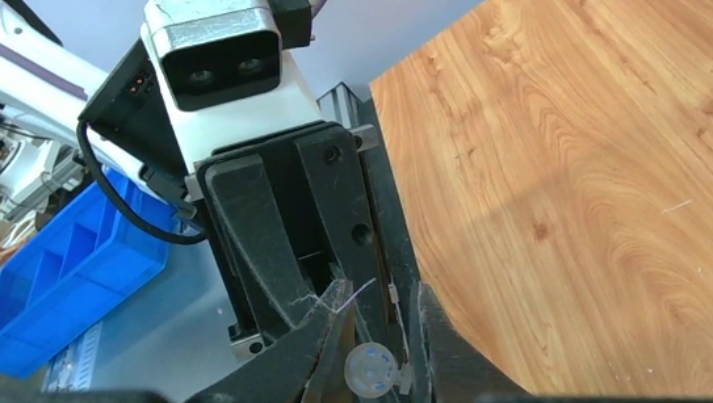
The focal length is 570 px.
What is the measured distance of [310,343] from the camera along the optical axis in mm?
100

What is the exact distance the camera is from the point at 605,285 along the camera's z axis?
39.2 centimetres

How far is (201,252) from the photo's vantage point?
2.518 ft

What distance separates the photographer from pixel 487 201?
507mm

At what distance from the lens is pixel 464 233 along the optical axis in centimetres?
50.3

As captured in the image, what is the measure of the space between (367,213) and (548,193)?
293 millimetres

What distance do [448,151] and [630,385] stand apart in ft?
0.974

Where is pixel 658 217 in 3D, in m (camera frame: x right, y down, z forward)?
(0.221, 0.011, 0.394)

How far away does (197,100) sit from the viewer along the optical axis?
0.728 feet

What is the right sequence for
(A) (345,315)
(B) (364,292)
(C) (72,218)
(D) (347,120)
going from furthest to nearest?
(C) (72,218) > (D) (347,120) > (B) (364,292) > (A) (345,315)

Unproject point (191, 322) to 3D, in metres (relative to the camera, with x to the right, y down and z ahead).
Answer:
(-0.199, 0.147, 0.700)

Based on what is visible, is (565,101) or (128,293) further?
(128,293)

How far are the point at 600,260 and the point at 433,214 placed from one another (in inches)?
6.87

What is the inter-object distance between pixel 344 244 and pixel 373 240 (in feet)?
0.038

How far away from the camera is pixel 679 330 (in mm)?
344

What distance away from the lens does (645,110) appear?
0.450 metres

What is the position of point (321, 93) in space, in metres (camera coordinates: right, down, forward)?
(-0.047, -0.147, 0.791)

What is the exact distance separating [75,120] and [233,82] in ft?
0.783

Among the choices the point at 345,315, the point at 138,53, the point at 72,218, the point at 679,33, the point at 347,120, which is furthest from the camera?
the point at 72,218

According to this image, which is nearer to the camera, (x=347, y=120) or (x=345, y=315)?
(x=345, y=315)

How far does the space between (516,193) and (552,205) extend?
0.127 feet

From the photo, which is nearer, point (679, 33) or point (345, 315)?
point (345, 315)

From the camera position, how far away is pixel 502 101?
1.849 ft
